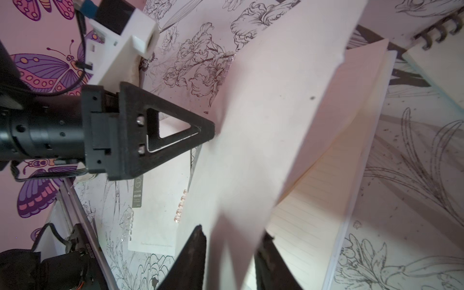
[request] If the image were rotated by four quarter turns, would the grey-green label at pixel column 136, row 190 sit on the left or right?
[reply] Left
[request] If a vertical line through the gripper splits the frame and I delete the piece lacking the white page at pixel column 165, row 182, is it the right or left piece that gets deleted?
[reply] Right
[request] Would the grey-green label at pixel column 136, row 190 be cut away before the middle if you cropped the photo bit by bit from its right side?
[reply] No
